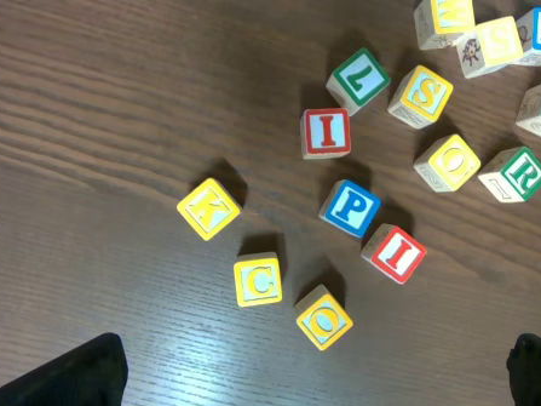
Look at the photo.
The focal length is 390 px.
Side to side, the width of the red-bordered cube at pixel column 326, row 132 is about 3.1 cm.
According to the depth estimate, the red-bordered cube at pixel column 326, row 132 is 26.1 cm from the camera.
